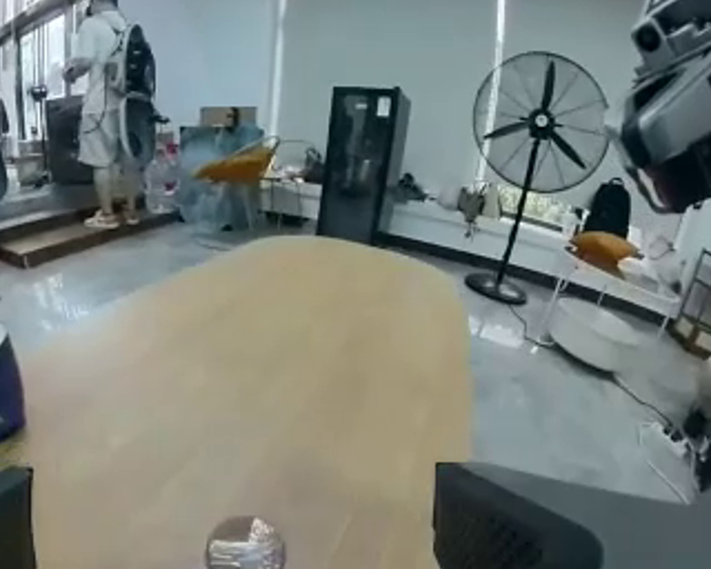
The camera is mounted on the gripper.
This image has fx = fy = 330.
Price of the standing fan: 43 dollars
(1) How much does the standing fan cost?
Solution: The standing fan costs 43 dollars.
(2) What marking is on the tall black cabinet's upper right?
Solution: There is a small white label on it.
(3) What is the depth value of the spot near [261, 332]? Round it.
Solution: about 0.4 m
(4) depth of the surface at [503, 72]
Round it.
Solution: about 2.4 m
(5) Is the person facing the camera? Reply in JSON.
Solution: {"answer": "no"}
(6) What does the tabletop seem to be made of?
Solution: It seems to be made of light-colored wood.
